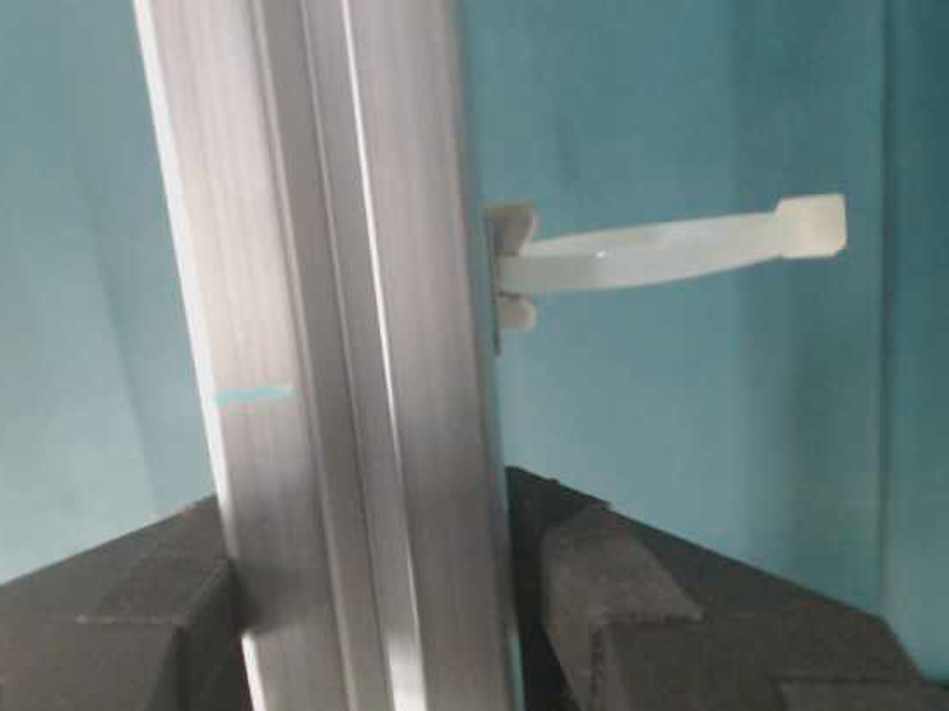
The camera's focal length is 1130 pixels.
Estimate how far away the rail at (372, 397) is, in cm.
12.1
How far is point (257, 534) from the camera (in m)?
0.124
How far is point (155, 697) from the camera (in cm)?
8.4
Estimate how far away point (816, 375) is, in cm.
49.3
